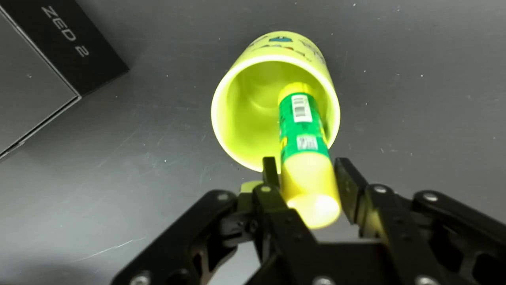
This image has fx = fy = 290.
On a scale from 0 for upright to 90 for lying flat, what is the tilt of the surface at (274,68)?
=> 89°.
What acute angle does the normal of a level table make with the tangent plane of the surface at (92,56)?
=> 0°.
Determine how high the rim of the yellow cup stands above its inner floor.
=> 9.2 centimeters.
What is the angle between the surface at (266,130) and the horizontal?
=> 85°.
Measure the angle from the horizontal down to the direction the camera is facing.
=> 59°.
